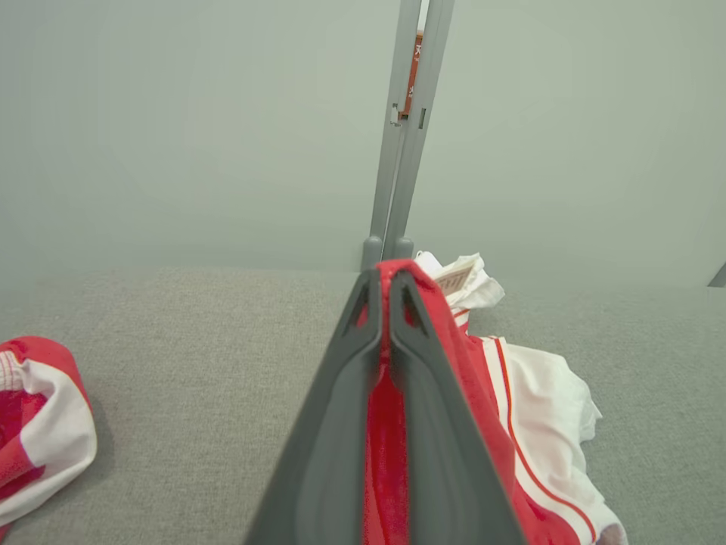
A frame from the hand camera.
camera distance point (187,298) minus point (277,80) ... -0.191 m.
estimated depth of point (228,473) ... 0.242 m.
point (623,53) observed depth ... 0.601 m.
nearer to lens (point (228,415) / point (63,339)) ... Point (228,415).
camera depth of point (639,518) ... 0.237 m.
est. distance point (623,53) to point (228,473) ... 0.828 m.
